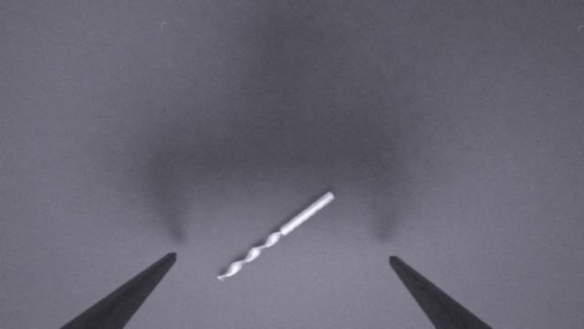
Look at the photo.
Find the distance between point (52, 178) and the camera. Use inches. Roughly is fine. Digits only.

6

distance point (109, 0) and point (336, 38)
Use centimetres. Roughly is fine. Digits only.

11

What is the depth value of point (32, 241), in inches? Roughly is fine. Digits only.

6

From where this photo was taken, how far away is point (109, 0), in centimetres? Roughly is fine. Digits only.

15

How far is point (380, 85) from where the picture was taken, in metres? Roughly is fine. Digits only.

0.16

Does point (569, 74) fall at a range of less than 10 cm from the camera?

No

